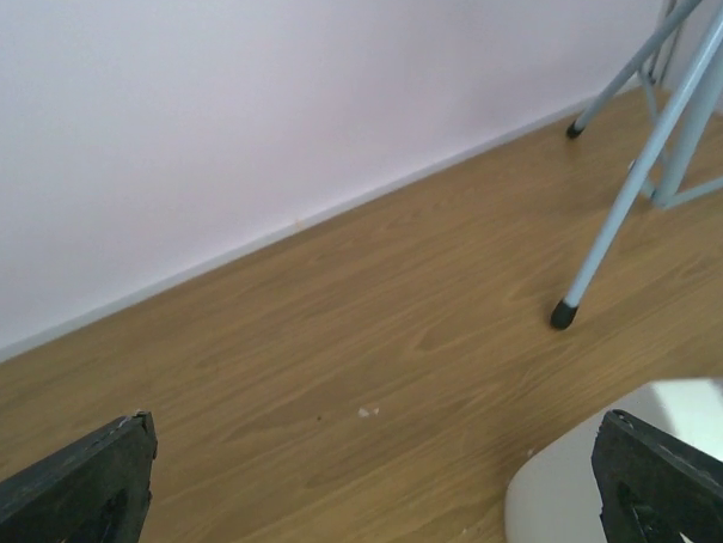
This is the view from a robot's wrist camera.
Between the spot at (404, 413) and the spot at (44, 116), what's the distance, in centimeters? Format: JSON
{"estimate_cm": 41.0}
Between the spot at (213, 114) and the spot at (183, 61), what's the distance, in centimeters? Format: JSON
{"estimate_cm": 5.8}
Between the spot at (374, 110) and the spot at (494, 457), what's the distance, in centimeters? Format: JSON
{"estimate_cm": 40.6}
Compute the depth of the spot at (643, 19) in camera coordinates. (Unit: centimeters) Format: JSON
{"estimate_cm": 68.8}
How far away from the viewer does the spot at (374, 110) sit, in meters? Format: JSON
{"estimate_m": 0.569}
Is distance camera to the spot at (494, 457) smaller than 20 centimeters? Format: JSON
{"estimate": false}
